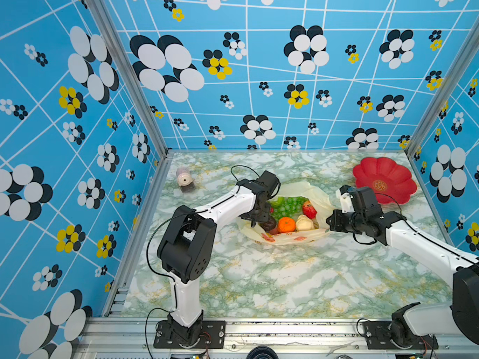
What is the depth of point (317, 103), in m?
1.07
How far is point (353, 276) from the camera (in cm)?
86.6
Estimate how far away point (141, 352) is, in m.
0.73
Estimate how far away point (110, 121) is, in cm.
87.7
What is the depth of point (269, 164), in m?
1.18
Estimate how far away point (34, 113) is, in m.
0.59
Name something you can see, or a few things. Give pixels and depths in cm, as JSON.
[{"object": "aluminium front rail frame", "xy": [304, 347], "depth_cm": 73.7}, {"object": "small pink roll object", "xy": [184, 176], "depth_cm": 102.9}]
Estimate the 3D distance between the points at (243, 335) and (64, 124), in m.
0.77
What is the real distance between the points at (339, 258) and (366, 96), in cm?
64.5
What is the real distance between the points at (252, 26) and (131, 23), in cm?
39.1
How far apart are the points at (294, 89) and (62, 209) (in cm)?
85.2
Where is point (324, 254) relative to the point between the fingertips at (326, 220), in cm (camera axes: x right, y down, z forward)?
-0.3, 12.5, 2.1
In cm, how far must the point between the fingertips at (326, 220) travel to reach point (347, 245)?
13.3
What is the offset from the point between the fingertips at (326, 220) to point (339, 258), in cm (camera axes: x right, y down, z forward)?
4.8, 13.3, 1.2
